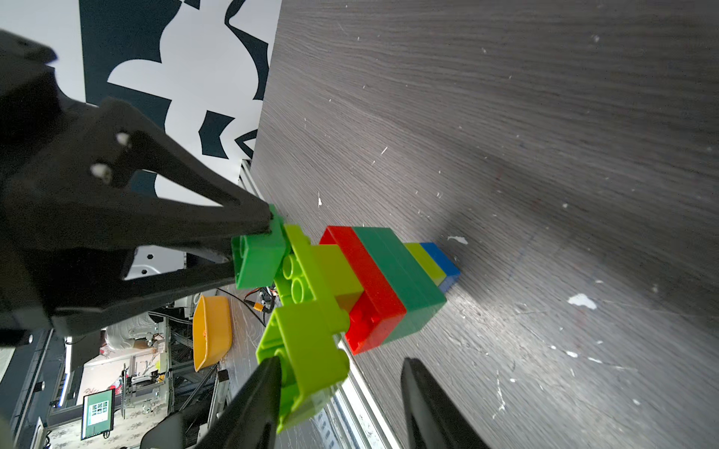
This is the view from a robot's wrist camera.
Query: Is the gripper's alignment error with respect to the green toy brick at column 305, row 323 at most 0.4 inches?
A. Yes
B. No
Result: B
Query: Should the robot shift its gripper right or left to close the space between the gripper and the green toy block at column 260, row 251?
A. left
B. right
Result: A
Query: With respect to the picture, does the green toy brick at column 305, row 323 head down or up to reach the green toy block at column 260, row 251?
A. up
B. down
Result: A
